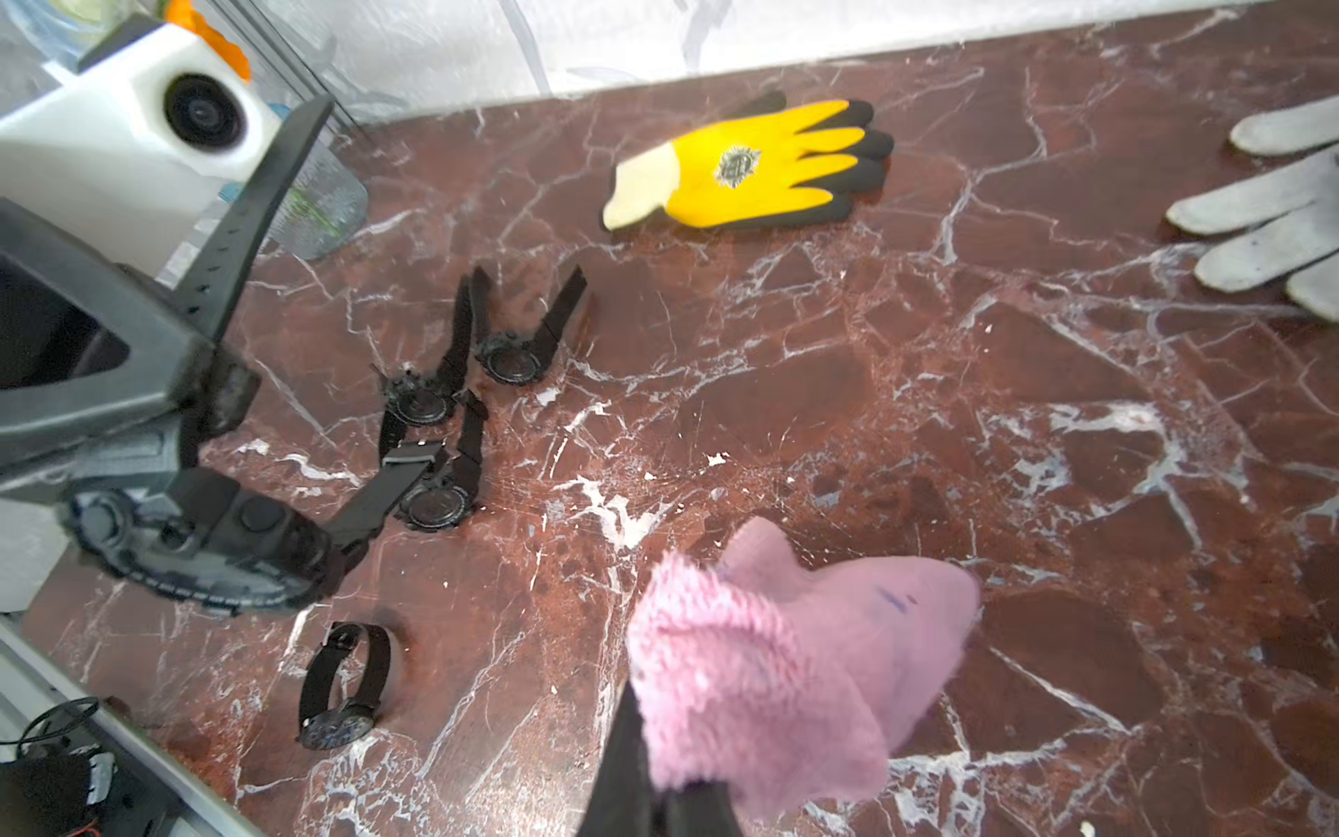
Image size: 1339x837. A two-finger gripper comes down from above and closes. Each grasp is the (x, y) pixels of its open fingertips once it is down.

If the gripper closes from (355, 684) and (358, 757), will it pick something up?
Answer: Yes

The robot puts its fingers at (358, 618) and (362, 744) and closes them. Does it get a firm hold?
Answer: No

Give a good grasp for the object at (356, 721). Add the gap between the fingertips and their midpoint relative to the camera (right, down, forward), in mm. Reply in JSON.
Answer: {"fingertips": [[351, 688], [384, 718]], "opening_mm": 38, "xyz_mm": [-199, 182, 328]}

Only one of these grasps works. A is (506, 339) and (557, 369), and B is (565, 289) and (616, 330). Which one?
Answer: A

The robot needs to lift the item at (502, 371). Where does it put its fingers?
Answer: [[531, 324], [571, 365]]

